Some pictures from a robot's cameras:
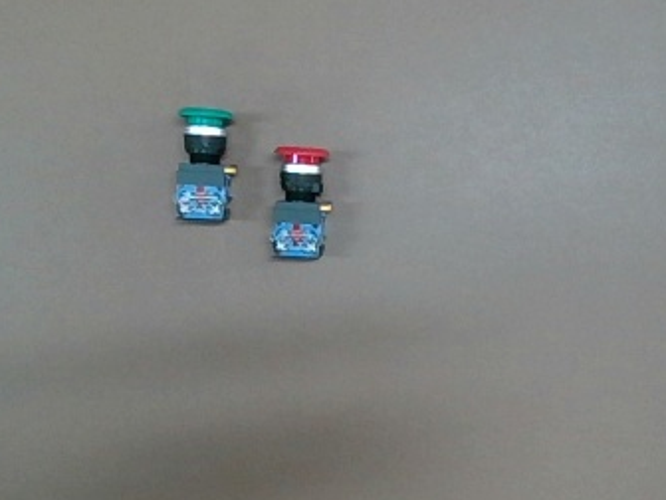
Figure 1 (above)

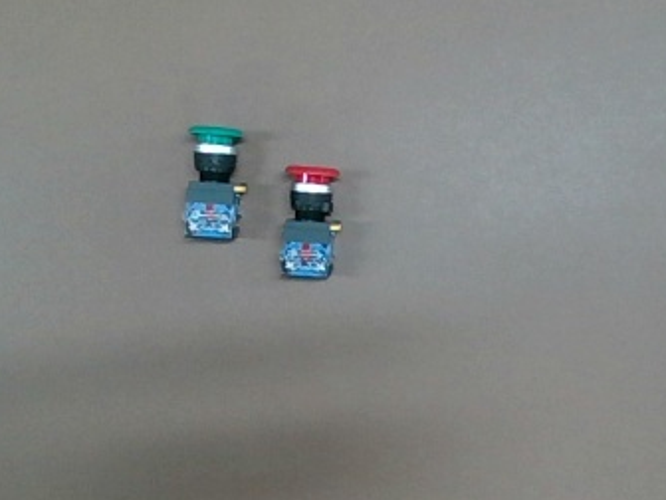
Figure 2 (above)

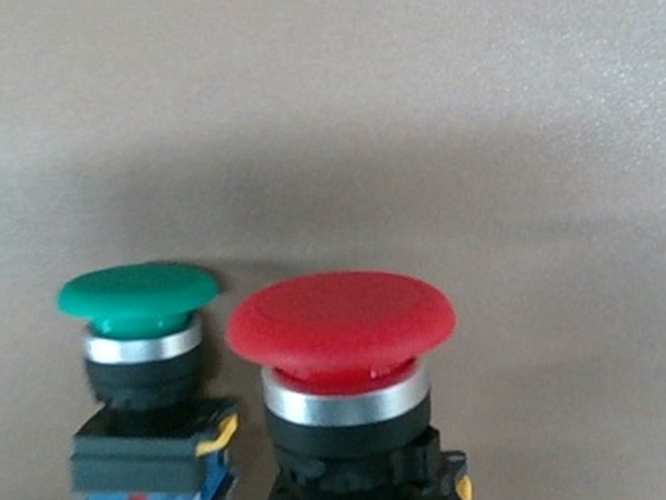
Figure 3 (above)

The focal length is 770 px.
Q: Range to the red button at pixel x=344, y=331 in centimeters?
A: Approximately 12.8 centimetres.
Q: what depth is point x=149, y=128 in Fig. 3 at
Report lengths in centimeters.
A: Maybe 21.2 centimetres.
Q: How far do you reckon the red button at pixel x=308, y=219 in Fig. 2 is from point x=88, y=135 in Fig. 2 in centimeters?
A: Approximately 17.5 centimetres.
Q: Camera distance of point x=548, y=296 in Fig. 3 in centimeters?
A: Estimated at 19.6 centimetres.
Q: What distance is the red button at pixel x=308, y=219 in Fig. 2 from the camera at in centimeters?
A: About 54.4 centimetres from the camera.
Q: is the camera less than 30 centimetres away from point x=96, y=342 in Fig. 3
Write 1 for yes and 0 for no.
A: 1
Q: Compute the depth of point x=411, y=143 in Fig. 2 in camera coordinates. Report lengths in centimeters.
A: I'd estimate 55.6 centimetres.
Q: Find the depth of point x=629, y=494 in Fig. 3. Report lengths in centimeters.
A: Maybe 19.9 centimetres.
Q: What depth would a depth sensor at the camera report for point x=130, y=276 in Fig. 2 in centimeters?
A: Its depth is about 58.1 centimetres.
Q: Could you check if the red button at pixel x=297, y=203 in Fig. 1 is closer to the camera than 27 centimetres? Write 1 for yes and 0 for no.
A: 0
